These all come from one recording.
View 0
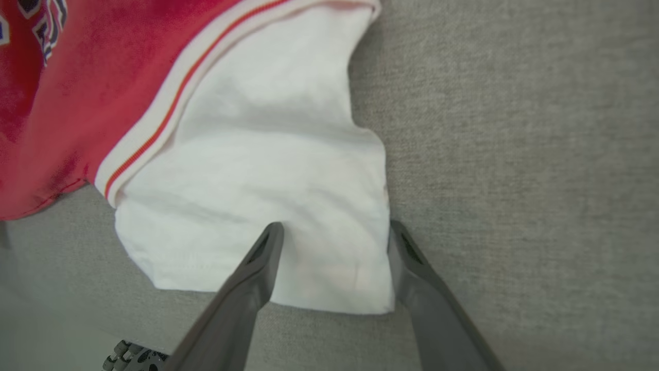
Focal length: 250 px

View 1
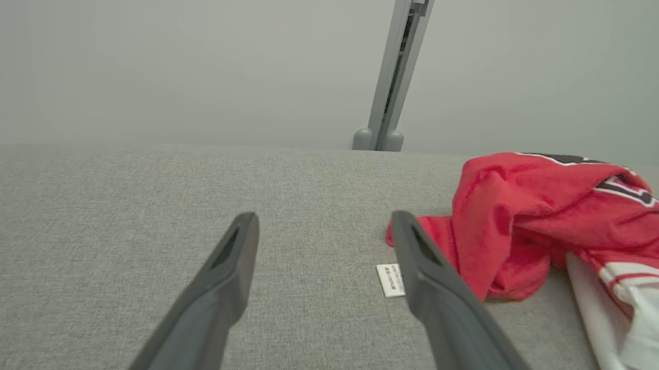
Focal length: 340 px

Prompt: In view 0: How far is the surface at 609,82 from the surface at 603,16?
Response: 1.9 centimeters

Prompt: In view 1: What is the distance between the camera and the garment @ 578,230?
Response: 20.4 centimeters

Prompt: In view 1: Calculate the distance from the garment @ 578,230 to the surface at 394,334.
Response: 13.1 centimeters

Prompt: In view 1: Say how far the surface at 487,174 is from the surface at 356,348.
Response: 14.3 centimeters

